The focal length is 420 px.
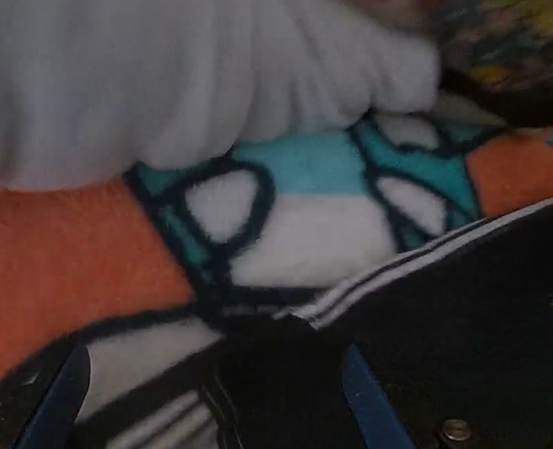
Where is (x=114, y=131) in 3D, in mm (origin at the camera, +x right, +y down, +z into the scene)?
(-43, -25, 103)

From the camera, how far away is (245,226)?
157mm

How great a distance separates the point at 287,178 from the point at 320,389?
8.6 cm

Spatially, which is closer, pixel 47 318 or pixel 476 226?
pixel 47 318

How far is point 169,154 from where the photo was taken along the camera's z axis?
5.18 inches

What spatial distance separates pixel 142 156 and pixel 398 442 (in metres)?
0.108

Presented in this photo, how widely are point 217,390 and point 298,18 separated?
0.118 metres

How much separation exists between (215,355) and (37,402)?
0.059 meters

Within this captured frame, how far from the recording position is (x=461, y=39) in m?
0.135

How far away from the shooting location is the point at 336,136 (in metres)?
0.191

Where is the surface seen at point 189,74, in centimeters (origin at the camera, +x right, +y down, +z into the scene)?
(-2.2, -3.9, 10.2)

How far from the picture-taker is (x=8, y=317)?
11.5 centimetres

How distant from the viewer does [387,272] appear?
0.161 metres

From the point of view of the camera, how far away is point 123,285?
0.437 feet

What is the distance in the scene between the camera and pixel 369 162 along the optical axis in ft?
0.623

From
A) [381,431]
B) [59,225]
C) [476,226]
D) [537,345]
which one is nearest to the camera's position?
[381,431]

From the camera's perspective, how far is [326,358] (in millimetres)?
132

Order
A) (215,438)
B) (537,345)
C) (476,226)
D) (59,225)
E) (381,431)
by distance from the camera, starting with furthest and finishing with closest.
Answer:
(476,226) → (537,345) → (59,225) → (215,438) → (381,431)

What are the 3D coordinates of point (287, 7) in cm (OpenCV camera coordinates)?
(0.5, -6.8, 11.8)

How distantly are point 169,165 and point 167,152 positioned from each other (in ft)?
0.035

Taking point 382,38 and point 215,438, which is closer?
point 215,438

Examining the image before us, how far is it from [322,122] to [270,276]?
0.070 metres

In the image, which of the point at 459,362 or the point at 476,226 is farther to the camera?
the point at 476,226
